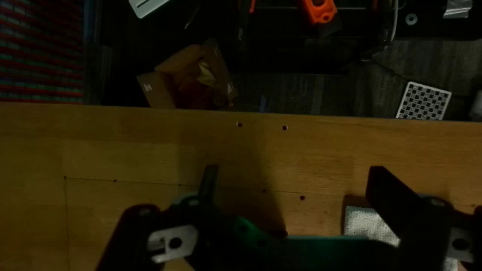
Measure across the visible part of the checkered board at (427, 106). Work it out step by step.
True size ≈ 20.7 cm
Opposite edges: (401, 99), (445, 111)
Size in pixels = √((445 − 401)² + (111 − 99)²) = 46 px
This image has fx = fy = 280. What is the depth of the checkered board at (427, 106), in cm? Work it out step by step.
Depth = focal length × true size / size in pixels = 280 × 20.7 / 46 = 126.0 cm
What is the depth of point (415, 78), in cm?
130.9
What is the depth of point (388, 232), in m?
0.492
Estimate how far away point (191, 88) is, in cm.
124.2
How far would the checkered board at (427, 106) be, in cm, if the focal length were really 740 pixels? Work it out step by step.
Depth = focal length × true size / size in pixels = 740 × 20.7 / 46 = 333.0 cm
